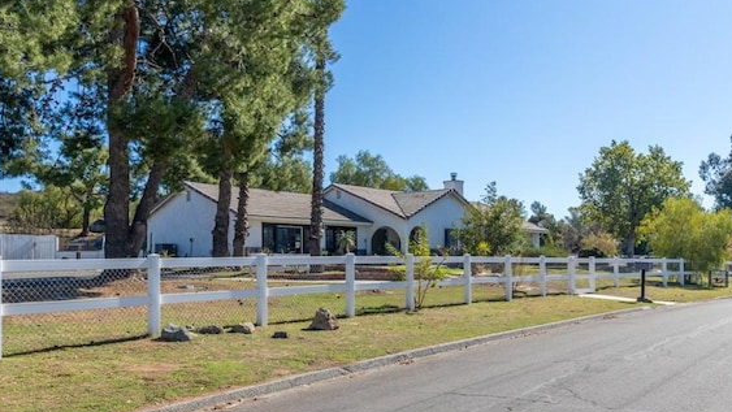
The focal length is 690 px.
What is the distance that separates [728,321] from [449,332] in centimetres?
802

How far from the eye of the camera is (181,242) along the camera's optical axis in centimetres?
4200

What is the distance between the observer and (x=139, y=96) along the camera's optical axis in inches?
650

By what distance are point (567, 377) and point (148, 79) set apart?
14.5m

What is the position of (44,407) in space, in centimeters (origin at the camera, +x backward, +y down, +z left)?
(-689, 201, 320)

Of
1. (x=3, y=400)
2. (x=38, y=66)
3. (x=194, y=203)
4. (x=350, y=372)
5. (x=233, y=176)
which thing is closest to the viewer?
(x=3, y=400)

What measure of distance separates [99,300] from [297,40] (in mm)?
11497

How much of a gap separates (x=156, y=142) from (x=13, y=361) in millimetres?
8269

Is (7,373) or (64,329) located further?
(64,329)

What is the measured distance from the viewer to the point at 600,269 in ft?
149

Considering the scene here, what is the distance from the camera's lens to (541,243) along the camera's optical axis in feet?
205

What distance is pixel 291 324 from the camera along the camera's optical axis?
1308 centimetres

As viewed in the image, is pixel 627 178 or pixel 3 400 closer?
pixel 3 400

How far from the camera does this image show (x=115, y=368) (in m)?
8.67

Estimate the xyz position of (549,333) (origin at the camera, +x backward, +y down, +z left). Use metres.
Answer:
(-14.56, 2.68, -3.85)

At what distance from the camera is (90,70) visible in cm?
1682

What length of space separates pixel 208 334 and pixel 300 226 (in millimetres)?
31367

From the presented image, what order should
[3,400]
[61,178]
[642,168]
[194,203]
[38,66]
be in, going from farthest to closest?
[642,168] → [194,203] → [61,178] → [38,66] → [3,400]

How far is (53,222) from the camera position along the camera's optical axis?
6973 centimetres

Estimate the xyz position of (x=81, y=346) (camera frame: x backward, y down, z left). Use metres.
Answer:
(-9.88, 2.01, 4.07)

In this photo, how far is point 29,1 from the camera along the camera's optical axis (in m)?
12.6

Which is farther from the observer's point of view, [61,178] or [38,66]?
[61,178]

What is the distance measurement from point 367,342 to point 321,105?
1681 centimetres
